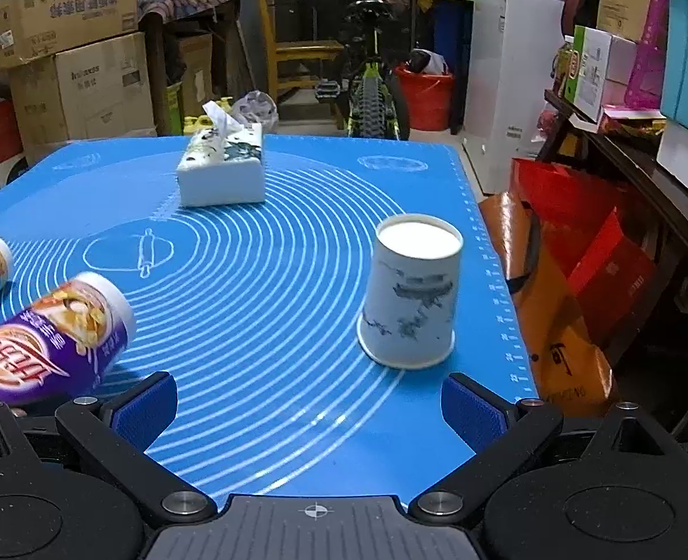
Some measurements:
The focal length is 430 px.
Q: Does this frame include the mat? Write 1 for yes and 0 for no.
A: 1
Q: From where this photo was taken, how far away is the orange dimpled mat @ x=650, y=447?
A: I can't tell, because I don't see any orange dimpled mat.
